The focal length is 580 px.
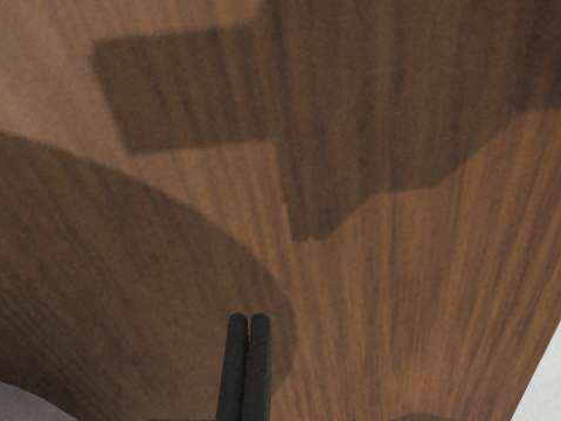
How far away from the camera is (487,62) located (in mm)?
99

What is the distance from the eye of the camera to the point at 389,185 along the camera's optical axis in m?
0.121

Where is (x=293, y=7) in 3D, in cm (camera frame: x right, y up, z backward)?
(0.2, 3.1, -8.8)

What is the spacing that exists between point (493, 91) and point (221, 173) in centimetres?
5.3

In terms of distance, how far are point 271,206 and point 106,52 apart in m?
0.047

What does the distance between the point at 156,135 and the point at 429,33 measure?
5.0 centimetres

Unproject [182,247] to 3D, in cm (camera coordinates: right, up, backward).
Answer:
(-2.2, -0.8, -13.2)

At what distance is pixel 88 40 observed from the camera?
0.296 ft

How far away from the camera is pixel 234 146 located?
109 millimetres

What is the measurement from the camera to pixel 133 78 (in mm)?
96

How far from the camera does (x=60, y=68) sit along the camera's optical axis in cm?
9.4

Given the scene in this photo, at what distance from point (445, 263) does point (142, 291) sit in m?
0.076

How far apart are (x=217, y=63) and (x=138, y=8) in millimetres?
15

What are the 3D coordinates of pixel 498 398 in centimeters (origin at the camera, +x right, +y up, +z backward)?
(8.3, -7.2, -22.0)

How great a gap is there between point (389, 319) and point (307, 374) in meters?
0.039

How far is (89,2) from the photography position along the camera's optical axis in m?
0.085

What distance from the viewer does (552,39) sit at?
0.096 m

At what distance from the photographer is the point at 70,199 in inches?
4.60
